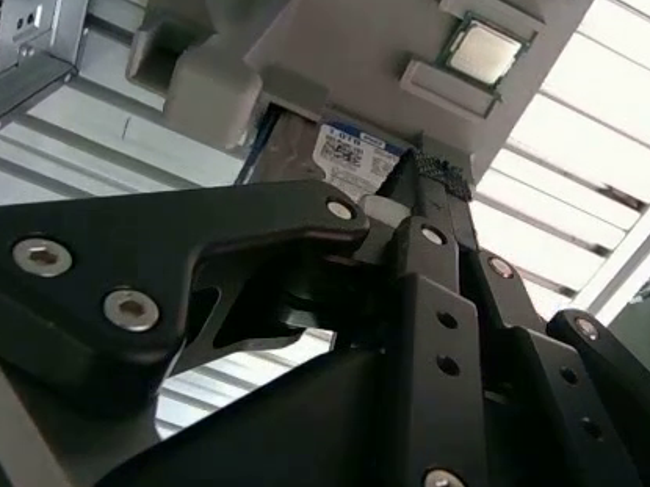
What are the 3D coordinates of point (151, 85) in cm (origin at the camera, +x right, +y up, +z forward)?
(-9.1, 8.4, 33.5)

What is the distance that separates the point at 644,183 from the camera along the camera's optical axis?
37.5 centimetres

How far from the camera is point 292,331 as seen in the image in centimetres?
11.0

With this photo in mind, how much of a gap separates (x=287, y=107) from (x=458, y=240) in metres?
0.218

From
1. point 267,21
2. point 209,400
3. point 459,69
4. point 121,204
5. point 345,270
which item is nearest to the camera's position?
point 121,204

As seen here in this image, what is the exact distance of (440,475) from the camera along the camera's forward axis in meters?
0.066

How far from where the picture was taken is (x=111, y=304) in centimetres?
7.4

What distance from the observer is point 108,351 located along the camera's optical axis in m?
0.069

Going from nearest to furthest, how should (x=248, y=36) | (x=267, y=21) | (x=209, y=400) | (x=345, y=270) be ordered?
(x=345, y=270) < (x=248, y=36) < (x=267, y=21) < (x=209, y=400)

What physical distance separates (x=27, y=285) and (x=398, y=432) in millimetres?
44

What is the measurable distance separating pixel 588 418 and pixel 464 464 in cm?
2.6

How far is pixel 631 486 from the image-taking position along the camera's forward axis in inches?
2.91

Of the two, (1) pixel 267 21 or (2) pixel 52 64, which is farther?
(2) pixel 52 64

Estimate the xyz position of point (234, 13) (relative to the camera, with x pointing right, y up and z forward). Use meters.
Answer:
(-0.050, 0.127, 0.345)

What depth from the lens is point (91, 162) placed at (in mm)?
419

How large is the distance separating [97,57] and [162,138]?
0.060 m

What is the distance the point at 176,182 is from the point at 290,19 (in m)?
0.140

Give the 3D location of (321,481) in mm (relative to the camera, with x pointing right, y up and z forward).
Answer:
(0, -26, 68)

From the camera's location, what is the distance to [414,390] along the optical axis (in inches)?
2.97

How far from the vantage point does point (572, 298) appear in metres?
0.433

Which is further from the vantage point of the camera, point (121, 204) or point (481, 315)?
point (481, 315)

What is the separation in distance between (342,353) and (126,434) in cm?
3.1

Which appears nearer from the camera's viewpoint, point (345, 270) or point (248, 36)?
point (345, 270)
